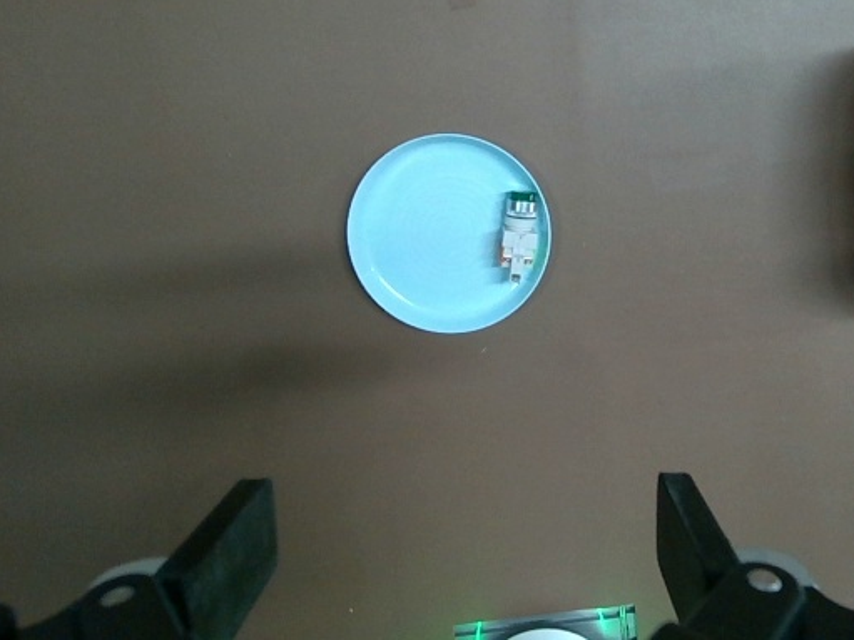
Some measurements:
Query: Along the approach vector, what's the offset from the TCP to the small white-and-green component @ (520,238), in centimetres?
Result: 41.0cm
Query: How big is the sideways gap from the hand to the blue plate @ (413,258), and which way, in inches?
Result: left: 3.1in
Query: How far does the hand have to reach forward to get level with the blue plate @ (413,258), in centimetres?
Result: 44.0cm
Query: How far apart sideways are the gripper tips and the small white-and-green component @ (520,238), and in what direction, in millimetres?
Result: right: 19mm
